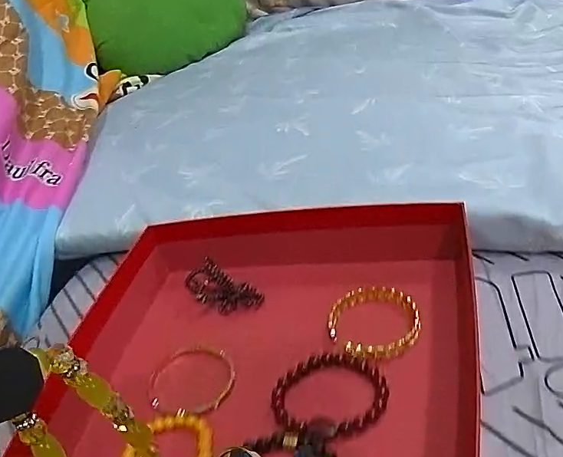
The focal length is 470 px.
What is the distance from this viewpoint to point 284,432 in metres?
0.235

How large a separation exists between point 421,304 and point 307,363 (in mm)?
84

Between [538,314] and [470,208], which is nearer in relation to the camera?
[538,314]

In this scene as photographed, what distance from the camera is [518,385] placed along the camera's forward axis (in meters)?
0.225

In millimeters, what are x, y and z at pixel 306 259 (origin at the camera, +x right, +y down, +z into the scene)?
(18, 23, 352)

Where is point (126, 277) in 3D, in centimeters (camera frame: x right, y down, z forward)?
(-11.4, 3.3, 33.9)

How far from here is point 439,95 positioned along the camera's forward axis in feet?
1.604

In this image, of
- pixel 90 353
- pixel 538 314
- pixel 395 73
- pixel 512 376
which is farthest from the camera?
pixel 395 73

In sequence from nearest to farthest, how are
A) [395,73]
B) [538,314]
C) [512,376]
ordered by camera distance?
[512,376] < [538,314] < [395,73]

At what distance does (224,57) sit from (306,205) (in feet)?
2.034

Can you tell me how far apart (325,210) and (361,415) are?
143 mm

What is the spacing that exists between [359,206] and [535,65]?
42.4 cm

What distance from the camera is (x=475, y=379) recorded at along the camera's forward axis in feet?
0.603

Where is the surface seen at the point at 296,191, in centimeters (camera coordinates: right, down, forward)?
(1.2, -3.0, 38.0)

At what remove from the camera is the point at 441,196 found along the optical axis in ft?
1.088

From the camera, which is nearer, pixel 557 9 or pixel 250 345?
pixel 250 345

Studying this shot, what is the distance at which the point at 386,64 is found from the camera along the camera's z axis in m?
0.618

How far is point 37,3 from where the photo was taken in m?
0.677

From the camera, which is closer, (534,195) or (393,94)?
(534,195)

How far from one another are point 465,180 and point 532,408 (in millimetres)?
184

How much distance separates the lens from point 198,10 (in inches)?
36.06

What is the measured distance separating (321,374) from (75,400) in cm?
15.8

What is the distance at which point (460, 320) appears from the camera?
26.7 centimetres
